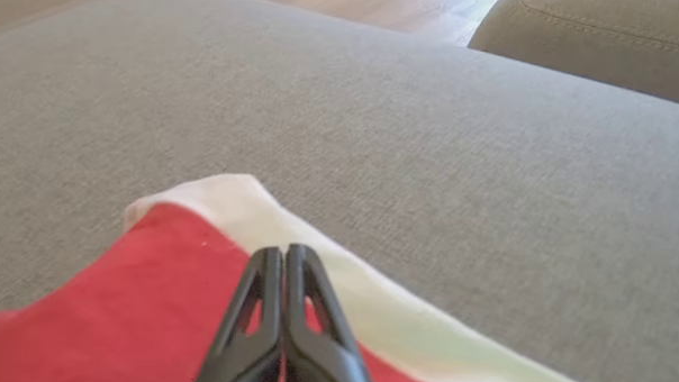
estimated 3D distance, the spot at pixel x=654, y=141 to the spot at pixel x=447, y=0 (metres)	1.17
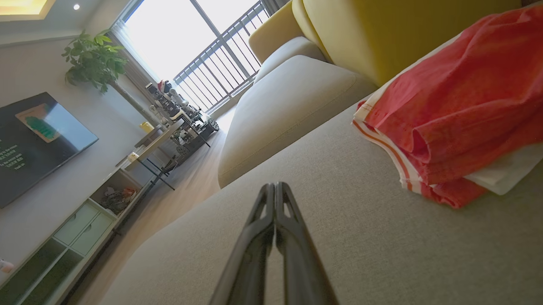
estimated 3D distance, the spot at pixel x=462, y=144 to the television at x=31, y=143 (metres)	3.10
